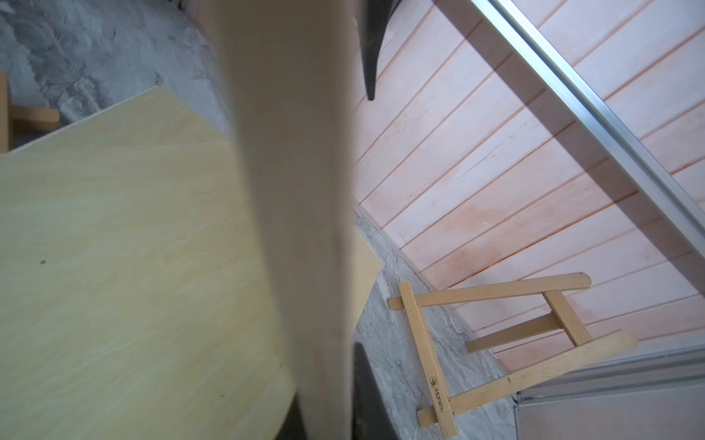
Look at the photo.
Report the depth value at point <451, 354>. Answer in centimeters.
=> Point <451, 354> sits 47.9 cm from the camera.
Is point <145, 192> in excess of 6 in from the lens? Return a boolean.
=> True
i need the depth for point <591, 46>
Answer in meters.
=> Point <591, 46> is at a depth of 0.351 m.
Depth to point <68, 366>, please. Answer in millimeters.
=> Point <68, 366> is at a depth of 145 mm.
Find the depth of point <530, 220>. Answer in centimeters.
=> From the viewpoint of this photo, point <530, 220> is 45.8 cm away.
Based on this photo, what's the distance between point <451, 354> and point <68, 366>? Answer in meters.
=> The real-world distance between point <451, 354> and point <68, 366> is approximately 0.533 m.
